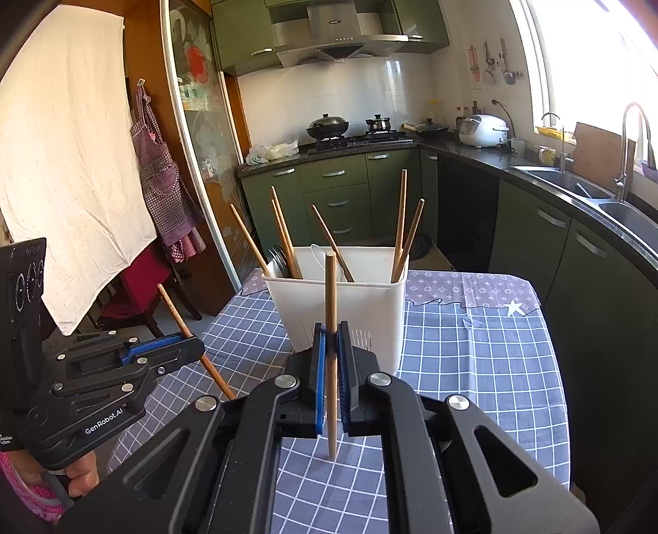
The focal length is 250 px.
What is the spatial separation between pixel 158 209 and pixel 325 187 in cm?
110.0

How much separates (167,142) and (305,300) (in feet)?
4.062

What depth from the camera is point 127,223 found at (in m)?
0.871

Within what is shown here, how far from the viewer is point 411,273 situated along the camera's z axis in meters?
0.473

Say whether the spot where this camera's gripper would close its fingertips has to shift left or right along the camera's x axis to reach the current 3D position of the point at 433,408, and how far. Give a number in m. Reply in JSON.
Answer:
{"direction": "right", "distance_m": 0.034}

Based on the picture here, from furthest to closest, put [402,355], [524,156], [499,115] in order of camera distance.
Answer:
[499,115] → [524,156] → [402,355]

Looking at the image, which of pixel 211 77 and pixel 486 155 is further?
pixel 211 77

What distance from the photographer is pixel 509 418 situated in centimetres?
20.2

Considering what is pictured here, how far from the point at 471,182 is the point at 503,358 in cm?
104.6

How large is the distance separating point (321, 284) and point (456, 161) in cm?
126.0

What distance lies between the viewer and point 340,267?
27.6 cm

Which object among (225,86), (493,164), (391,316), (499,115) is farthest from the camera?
(225,86)

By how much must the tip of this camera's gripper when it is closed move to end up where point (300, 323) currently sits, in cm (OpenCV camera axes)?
(-3.1, 2.2, 14.9)

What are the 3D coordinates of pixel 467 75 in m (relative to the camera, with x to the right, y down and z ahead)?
(1.061, -1.478, 1.255)

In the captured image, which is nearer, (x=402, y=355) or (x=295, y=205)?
(x=402, y=355)

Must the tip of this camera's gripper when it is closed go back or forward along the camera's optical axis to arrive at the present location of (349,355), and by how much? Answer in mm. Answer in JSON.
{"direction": "back", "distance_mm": 35}

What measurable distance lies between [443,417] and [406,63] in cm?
251.1

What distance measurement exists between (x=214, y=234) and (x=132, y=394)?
4.141 feet

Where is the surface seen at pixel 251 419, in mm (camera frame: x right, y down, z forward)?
(-21, 42, 61)

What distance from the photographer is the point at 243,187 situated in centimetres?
174.8

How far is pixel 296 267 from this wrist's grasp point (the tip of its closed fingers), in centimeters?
17.6

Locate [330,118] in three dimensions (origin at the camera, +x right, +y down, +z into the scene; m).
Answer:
(0.026, -1.110, 1.610)

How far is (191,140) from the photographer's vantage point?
103.9 centimetres

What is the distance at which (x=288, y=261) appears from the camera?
29.4 cm

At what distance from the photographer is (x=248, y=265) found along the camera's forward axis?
1.666 m

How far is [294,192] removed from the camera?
171.5cm

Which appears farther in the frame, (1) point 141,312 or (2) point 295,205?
(2) point 295,205
